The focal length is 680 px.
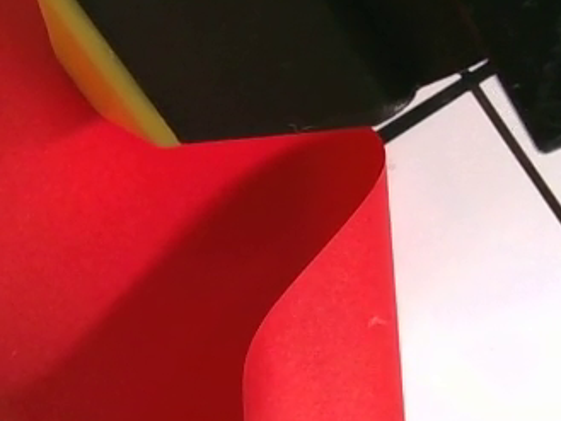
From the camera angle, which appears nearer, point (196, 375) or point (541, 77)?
point (541, 77)

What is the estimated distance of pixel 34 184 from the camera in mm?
124

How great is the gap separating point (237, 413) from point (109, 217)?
1.75 inches

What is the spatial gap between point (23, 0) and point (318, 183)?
0.234 ft

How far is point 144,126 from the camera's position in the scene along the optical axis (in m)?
0.106

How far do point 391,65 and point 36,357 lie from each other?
7.8 centimetres

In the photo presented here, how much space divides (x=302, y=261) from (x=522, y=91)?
78mm

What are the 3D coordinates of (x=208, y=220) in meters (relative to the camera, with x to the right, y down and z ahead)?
(-0.015, 0.002, 0.137)

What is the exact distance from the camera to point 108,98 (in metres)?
0.113

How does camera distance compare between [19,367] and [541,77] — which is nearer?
[541,77]

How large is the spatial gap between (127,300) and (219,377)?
2.3 centimetres

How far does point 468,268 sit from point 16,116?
0.352 feet

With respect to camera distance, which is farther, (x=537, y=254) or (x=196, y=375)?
(x=537, y=254)

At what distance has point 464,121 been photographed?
0.585ft

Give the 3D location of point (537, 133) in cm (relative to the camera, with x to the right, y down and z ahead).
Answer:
(2.5, -0.8, 6.8)

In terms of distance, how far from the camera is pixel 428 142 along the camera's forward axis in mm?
171

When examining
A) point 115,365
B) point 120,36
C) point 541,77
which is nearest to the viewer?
point 541,77

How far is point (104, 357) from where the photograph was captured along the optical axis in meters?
0.120

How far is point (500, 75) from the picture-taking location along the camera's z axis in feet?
0.218

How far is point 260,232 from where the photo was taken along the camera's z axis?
0.140 metres

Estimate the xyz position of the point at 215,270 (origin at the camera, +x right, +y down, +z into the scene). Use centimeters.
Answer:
(-1.3, 1.2, 13.4)

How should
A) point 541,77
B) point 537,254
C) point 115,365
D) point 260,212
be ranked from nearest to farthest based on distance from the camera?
1. point 541,77
2. point 115,365
3. point 260,212
4. point 537,254

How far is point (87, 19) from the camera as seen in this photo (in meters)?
0.099
